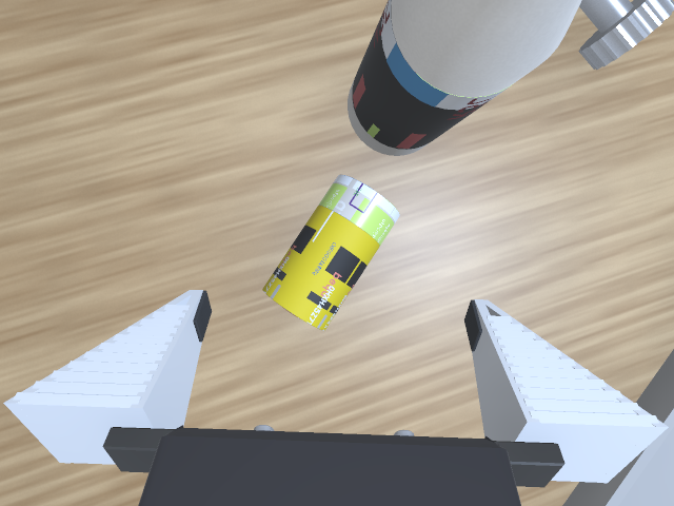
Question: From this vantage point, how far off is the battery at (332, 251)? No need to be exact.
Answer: Roughly 7 inches from the viewpoint.

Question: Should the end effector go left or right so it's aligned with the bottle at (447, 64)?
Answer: My answer: right.

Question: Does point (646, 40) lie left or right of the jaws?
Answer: It's right for point (646, 40).

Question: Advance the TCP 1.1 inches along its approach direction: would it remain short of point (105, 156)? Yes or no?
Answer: yes

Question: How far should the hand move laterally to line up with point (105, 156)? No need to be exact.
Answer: Close to 4 inches to the left.

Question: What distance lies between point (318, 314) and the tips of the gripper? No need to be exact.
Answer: approx 1 inch

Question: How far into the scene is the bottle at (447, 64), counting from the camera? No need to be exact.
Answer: 5 inches from the camera.

